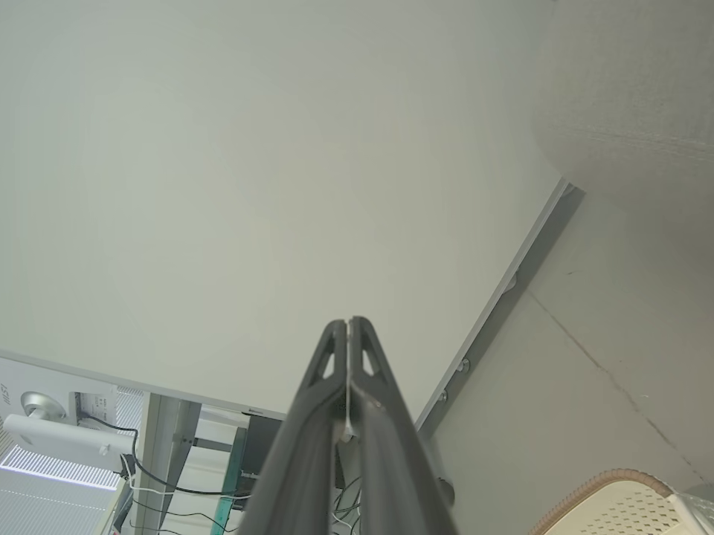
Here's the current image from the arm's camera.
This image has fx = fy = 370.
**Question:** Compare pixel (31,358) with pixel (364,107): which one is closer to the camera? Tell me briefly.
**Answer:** Should be pixel (364,107).

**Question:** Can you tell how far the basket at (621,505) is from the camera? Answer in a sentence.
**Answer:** The basket at (621,505) sits about 34.3cm away.

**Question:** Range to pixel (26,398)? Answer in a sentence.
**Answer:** Its depth is about 110.1cm.

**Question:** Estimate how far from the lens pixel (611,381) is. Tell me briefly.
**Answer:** 51.4cm or so.

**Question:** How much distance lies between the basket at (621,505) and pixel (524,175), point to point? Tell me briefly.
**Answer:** About 49.9cm, straight-line.

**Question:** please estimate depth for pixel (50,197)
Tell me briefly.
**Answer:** 58.2cm from the camera.

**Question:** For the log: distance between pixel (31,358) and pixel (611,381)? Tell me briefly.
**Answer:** Best guess: 104.8cm.

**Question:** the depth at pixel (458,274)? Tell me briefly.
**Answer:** 72.5cm from the camera.

